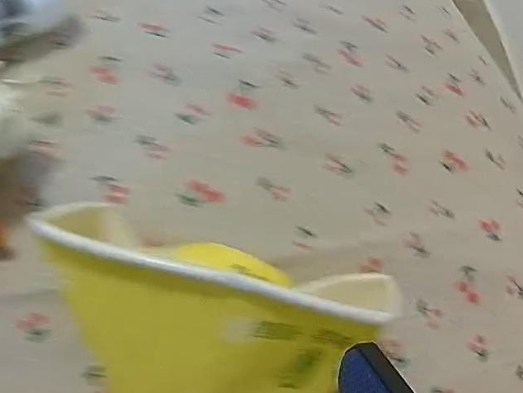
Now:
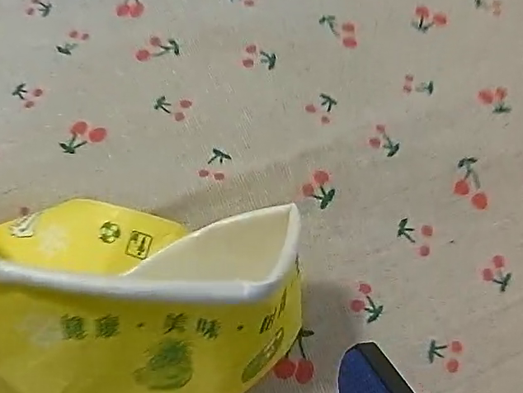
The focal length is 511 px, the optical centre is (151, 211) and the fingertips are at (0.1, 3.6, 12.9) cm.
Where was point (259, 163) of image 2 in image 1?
[334, 243]
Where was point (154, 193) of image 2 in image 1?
[257, 251]
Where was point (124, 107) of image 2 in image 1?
[235, 179]
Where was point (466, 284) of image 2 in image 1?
[460, 352]
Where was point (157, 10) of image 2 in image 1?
[262, 107]
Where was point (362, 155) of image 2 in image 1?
[401, 252]
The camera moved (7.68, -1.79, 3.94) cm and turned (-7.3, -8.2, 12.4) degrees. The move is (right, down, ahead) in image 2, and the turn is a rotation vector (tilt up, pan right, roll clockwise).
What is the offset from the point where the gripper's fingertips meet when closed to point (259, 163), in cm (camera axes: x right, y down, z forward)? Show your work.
Same point in image 1: (334, 243)
Lens distortion: small
With the camera's turn undone = (334, 243) rotated by (7.3, 8.2, -12.4) degrees = (418, 127)
Shift in x = 418 − 259 = 159 px
Pixels from centre = 418 − 151 = 267 px
Depth = (focal length × move right − pixels from centre × move ahead) / shift = (511 × 7.68 − 267 × 3.94) / 159 = (3924.48 − 1051.98) / 159 = 2872.5 / 159 = 18.1 cm
Right of the camera = (x − centre x) × depth / focal length = (259 − 151) × 18.1 / 511 = 3.8 cm
Down from the camera = (y − centre y) × depth / focal length = (163 − 211) × 18.1 / 511 = -1.7 cm
From the fingertips = (right, down, depth) − fingertips = (3.8, -1.7, 18.1) − (0.1, 3.6, 12.9) = (3.7, -5.3, 5.2) cm
Would closing now pinch that exact spot? no
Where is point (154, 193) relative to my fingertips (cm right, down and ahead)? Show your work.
Same point in image 1: (257, 251)
Lens distortion: small
With the camera's turn undone = (257, 251) rotated by (7.3, 8.2, -12.4) degrees = (335, 154)
Shift in x = 335 − 154 = 181 px
Pixels from centre = 335 − 151 = 184 px
Depth = (focal length × move right − pixels from centre × move ahead) / shift = (511 × 7.68 − 184 × 3.94) / 181 = (3924.48 − 724.96) / 181 = 3199.52 / 181 = 17.7 cm
Right of the camera = (x − centre x) × depth / focal length = (154 − 151) × 17.7 / 511 = 0.1 cm
Down from the camera = (y − centre y) × depth / focal length = (193 − 211) × 17.7 / 511 = -0.6 cm
From the fingertips = (right, down, depth) − fingertips = (0.1, -0.6, 17.7) − (0.1, 3.6, 12.9) = (0.0, -4.2, 4.8) cm
Would closing now pinch that exact spot? no
